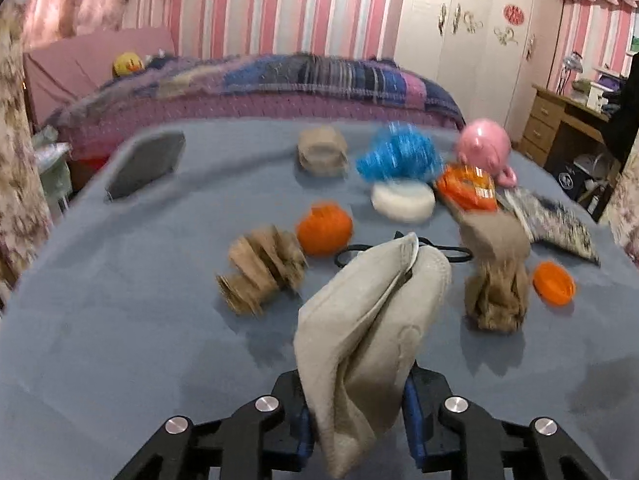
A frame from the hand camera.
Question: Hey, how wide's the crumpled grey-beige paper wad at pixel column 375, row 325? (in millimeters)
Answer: Maybe 37 mm.

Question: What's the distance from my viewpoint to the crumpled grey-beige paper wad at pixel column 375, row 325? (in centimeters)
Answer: It's roughly 8.8 cm from the lens.

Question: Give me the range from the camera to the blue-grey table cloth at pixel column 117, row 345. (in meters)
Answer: It's about 0.129 m away.

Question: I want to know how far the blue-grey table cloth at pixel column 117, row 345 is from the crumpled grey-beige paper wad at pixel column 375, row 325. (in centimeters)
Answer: Around 15.4 cm.

